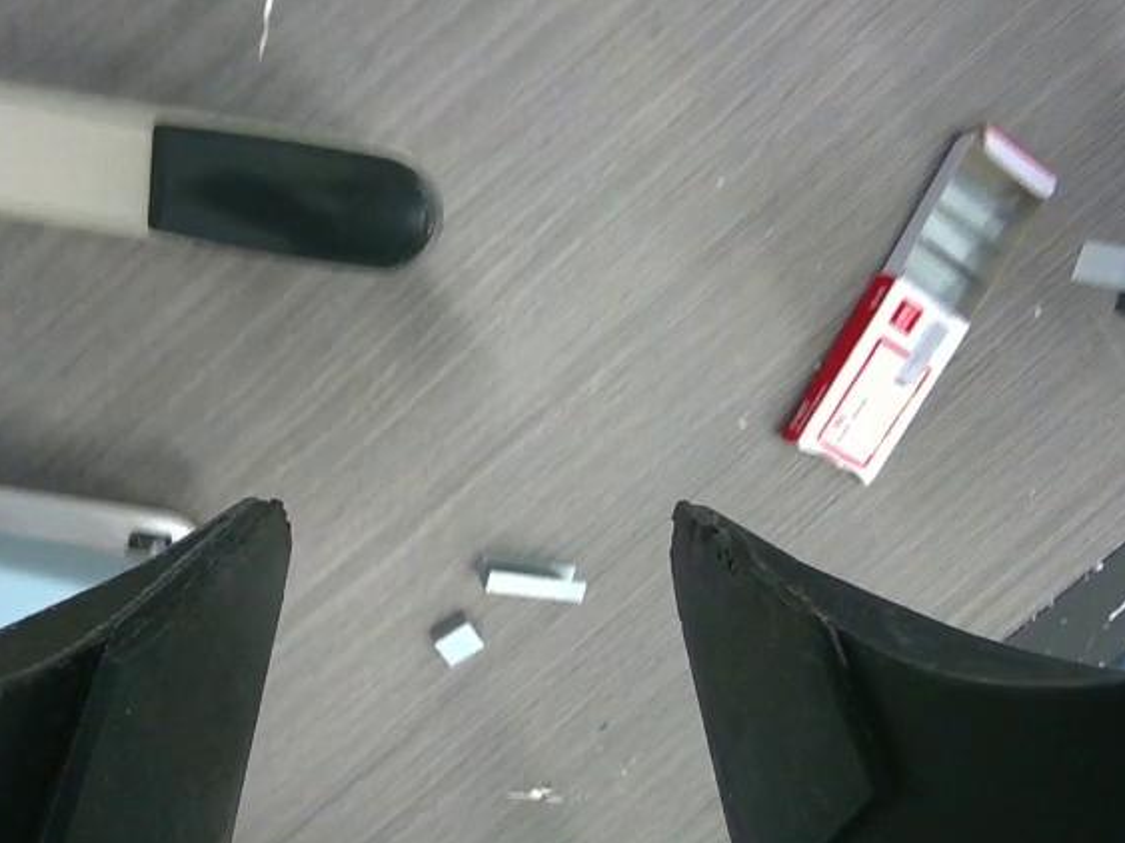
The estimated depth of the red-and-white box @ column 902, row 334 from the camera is 27.4 cm.
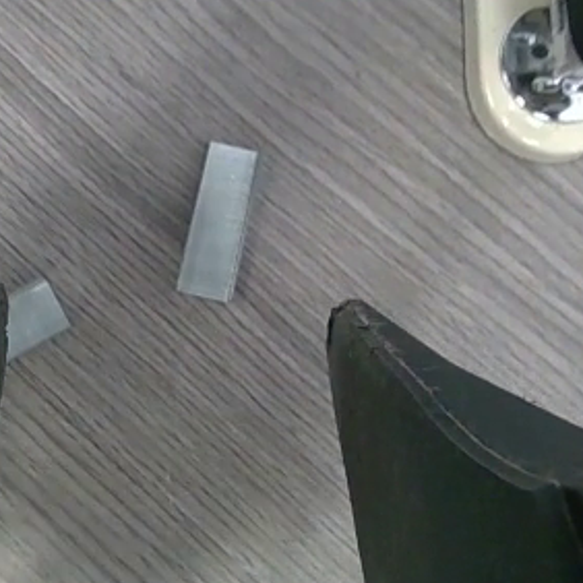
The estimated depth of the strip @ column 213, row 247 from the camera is 18.3 cm.
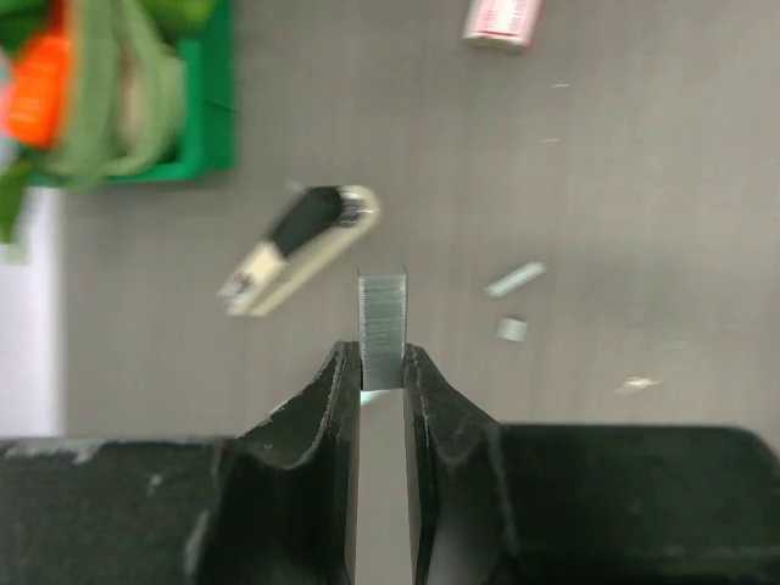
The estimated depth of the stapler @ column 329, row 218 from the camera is 33.1 cm.
